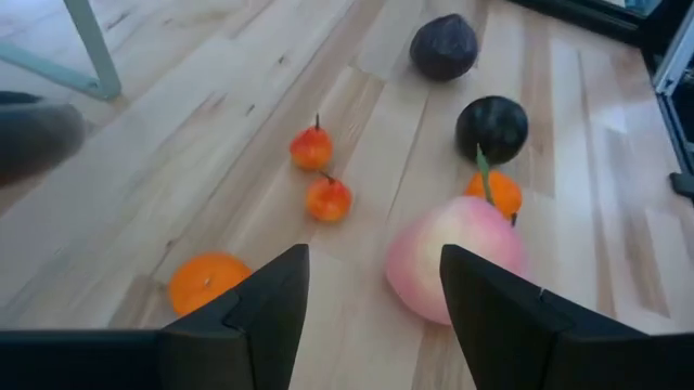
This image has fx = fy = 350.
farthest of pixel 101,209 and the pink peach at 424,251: Pixel 101,209.
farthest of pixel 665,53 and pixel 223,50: Pixel 665,53.
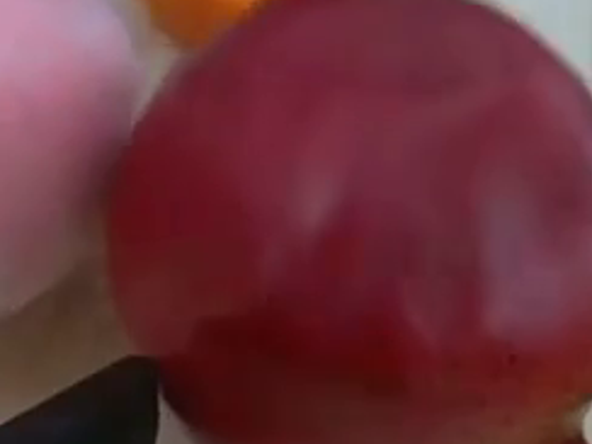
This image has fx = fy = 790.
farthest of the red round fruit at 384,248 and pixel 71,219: Pixel 71,219.
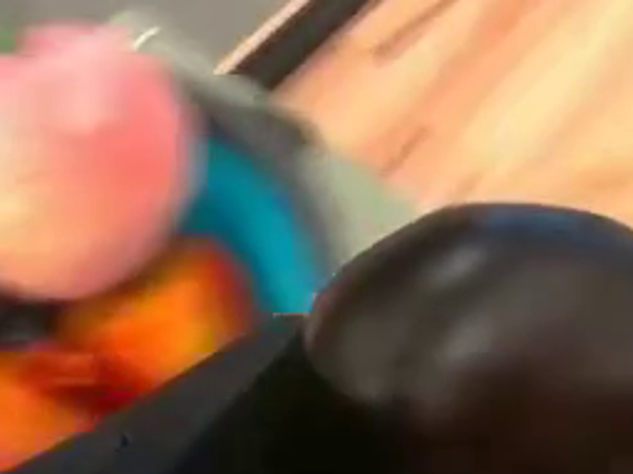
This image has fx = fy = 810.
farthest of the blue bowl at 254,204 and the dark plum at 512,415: The blue bowl.
